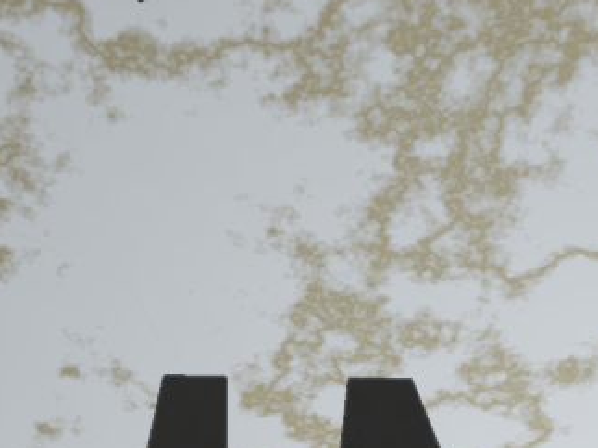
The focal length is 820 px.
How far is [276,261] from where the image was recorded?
0.366 metres

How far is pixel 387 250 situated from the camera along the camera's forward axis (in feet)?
1.199

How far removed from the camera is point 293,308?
38.0 centimetres

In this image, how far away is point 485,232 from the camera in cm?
36.3

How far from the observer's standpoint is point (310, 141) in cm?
33.5

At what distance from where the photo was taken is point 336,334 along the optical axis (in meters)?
0.389

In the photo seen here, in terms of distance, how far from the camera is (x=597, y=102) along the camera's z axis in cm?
33.3

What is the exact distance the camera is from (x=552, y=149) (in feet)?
1.124

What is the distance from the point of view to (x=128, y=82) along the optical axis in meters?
0.317
